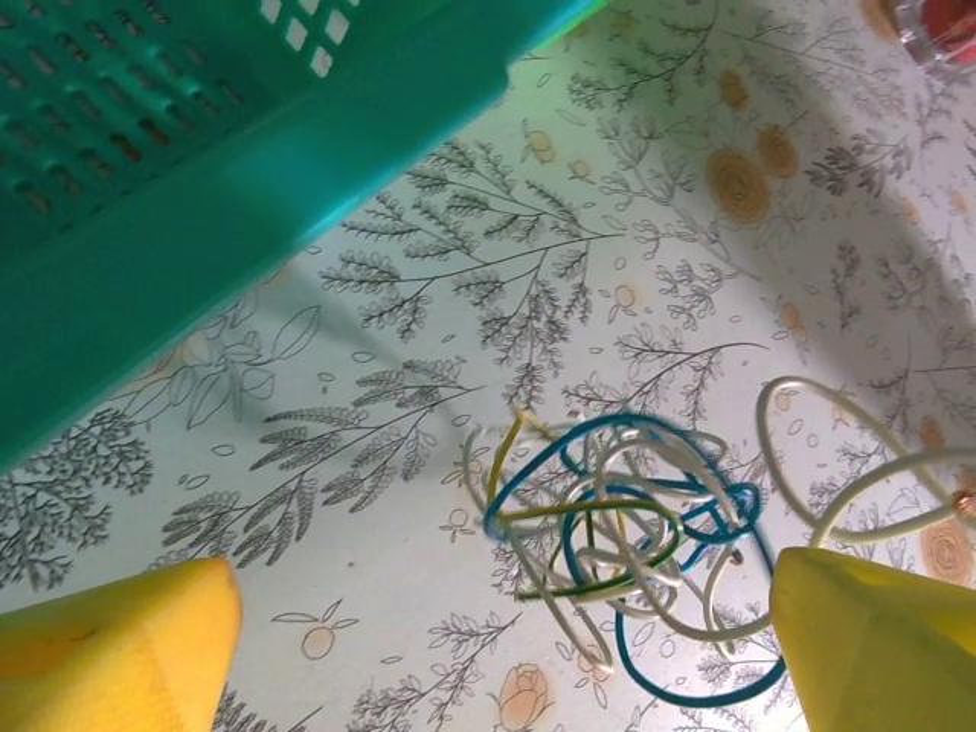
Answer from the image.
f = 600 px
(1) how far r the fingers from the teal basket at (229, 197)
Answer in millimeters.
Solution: 68
